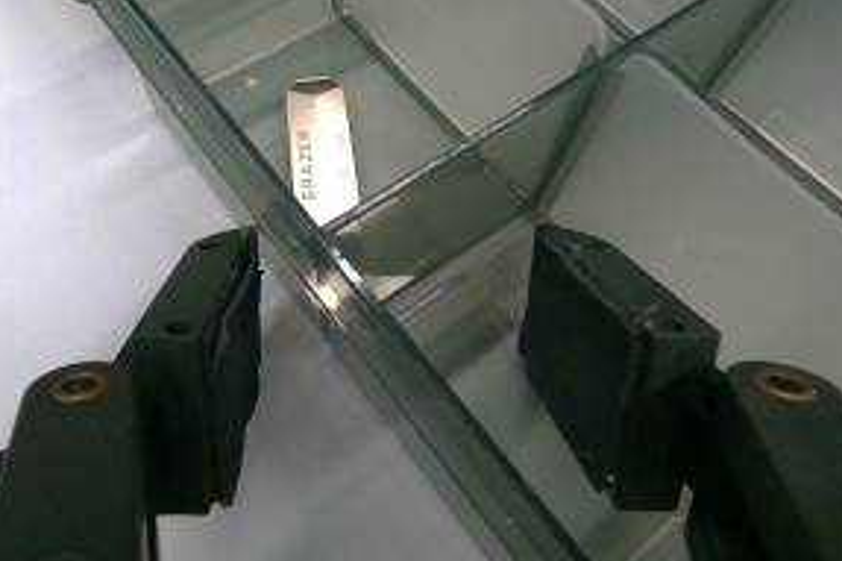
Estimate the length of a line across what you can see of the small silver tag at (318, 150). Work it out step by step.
True size ≈ 1.1 cm
Edge pixels: (291, 154), (349, 146)
Size in the image = √((349 − 291)² + (154 − 146)²) = 59 px
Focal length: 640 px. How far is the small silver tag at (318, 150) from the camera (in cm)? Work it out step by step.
Depth = focal length × true size ÷ size in the image = 640 × 1.1 ÷ 59 = 11.9 cm
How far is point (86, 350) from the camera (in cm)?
10.9
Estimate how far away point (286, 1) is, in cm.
14.4
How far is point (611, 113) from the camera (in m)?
0.090
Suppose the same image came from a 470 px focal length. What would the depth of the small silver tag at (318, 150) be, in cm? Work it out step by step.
Depth = focal length × true size ÷ size in the image = 470 × 1.1 ÷ 59 = 8.8 cm
